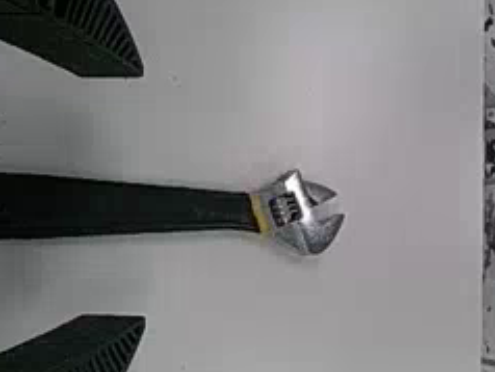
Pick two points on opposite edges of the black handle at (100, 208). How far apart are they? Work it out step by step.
Actual span ≈ 2.2 cm
Edges: (100, 181), (100, 233)
Span in the image = 233 - 181 = 52 px
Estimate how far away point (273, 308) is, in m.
0.26
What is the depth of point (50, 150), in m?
0.19
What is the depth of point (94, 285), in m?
0.20
